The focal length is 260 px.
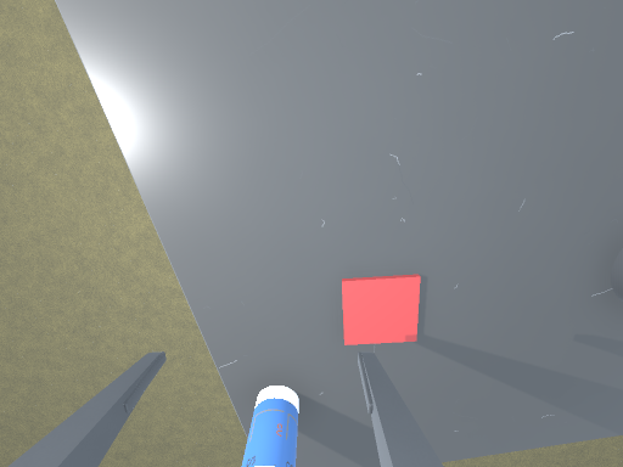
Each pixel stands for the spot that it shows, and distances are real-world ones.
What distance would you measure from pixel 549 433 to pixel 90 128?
156.0 centimetres

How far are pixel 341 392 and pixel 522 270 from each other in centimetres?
21.3

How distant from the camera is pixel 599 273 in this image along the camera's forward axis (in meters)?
0.237

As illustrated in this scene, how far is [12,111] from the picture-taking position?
1.068m

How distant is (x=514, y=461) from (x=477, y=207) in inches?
92.81

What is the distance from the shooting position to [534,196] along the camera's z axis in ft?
0.711

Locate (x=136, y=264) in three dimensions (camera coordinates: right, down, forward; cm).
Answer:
(-84.0, 14.9, 127.2)

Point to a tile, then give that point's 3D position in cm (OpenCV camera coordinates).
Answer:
(380, 309), at (6.4, 7.0, 24.5)

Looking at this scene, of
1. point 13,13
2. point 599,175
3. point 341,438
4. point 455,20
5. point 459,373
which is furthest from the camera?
point 13,13

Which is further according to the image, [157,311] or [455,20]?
[157,311]

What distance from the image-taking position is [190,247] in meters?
0.232

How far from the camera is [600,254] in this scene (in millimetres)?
232

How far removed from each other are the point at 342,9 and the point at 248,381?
13.17 inches

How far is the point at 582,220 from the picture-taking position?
0.223m

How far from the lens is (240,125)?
0.662 ft

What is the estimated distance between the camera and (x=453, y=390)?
280 mm

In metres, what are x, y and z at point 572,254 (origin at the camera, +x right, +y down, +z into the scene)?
(0.229, 0.019, 0.232)

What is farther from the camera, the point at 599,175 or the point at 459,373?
the point at 459,373
